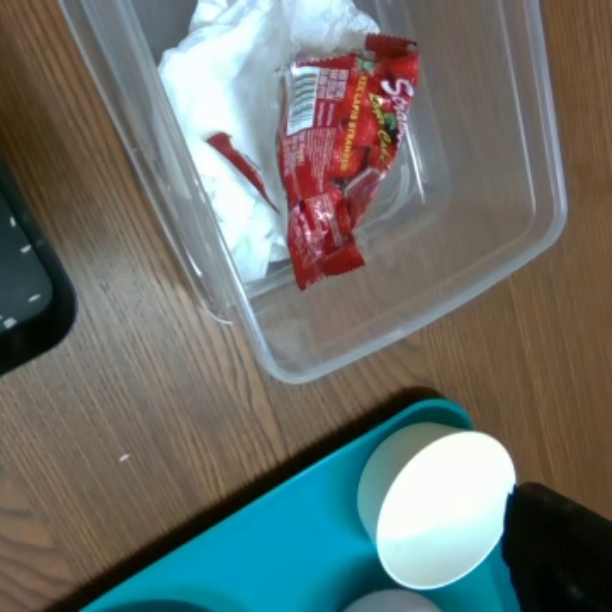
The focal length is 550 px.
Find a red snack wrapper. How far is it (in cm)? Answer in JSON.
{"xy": [349, 92], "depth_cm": 27.1}
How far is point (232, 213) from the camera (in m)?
0.307
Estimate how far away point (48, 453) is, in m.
0.324
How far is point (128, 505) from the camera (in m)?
0.350
